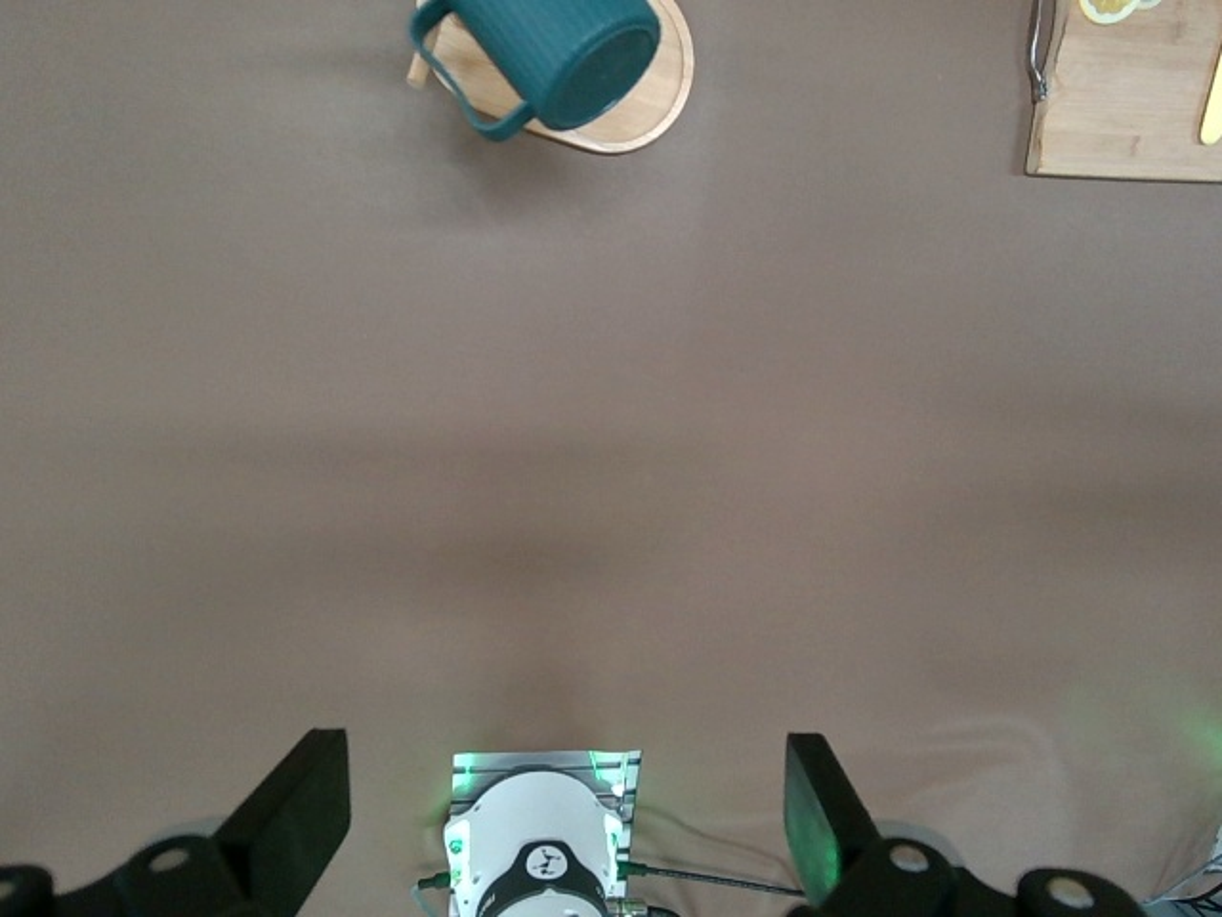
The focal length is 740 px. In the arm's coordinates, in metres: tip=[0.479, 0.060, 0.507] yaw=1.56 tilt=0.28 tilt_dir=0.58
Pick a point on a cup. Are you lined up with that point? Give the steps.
Cup: pixel (569, 56)
Where the gripper would land: (508, 355)
Gap right in the picture ≈ 0.033 m
Gap up in the picture ≈ 0.182 m
Picture right, in the arm's axes = (cos(yaw), sin(yaw)) = (cos(1.56), sin(1.56)) = (0.011, 1.000)
Picture up, in the arm's axes = (-sin(yaw), cos(yaw)) = (-1.000, 0.011)
Move = gap right · picture right + gap up · picture up = 0.033 · (0.011, 1.000) + 0.182 · (-1.000, 0.011) = (-0.182, 0.035) m
Goal = tip + move = (0.479, 0.060) + (-0.182, 0.035) = (0.297, 0.095) m
Length of the move = √((-0.182)² + 0.035²) = 0.185 m
Lined up (within 0.02 m)? 0.185 ≥ 0.02, so no
